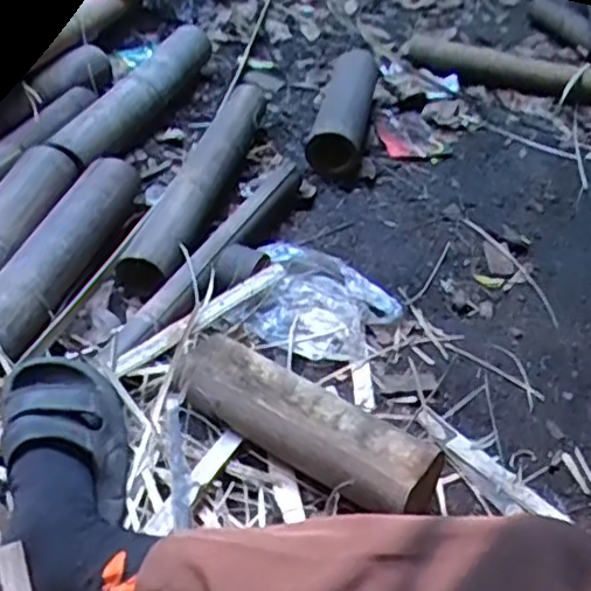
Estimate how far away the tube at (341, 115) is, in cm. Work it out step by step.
Endpoints: (355, 48), (327, 179)
True size ≈ 23.2 cm
Apparent size = √((355 − 327)² + (179 − 48)²) = 134 px
Focal length ≈ 740 px
Depth = focal length × true size ÷ apparent size = 740 × 23.2 ÷ 134 = 128.1 cm
